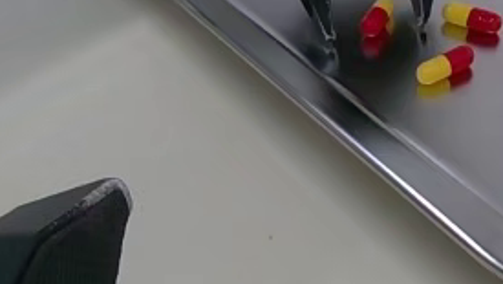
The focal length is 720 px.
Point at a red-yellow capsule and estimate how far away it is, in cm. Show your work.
Location: (463, 15)
Edges: (443, 9), (501, 27)
Size in pixels = sqrt((501 - 443)^2 + (27 - 9)^2) = 61 px
True size ≈ 2.1 cm
Depth = focal length * true size / size in pixels = 720 * 2.1 / 61 = 24.8 cm
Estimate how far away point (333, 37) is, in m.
0.243
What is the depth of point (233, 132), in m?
0.224
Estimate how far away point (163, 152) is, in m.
0.221
